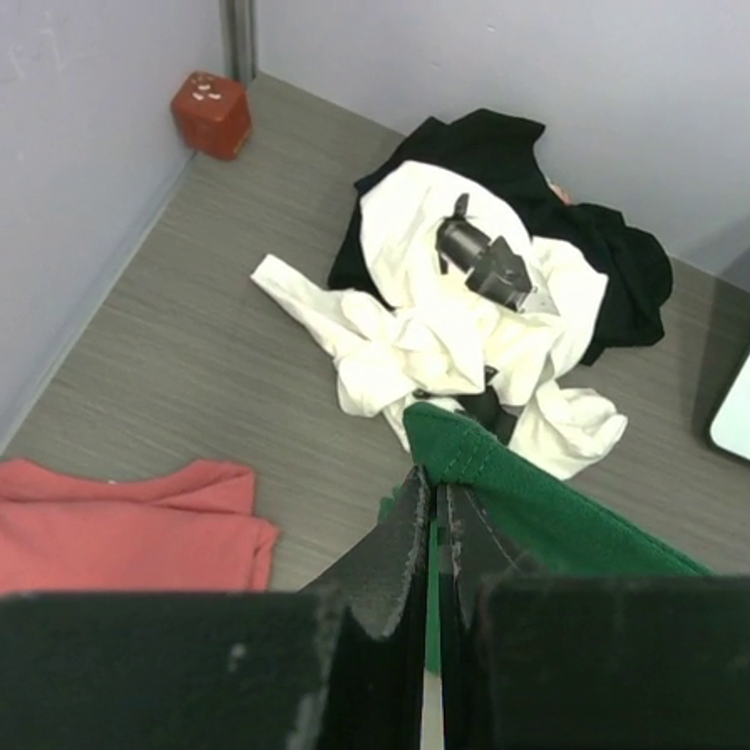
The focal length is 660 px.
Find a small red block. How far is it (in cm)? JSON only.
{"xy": [211, 116], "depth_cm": 64.1}
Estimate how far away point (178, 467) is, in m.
0.57
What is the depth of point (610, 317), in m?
0.68
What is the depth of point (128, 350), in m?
0.60
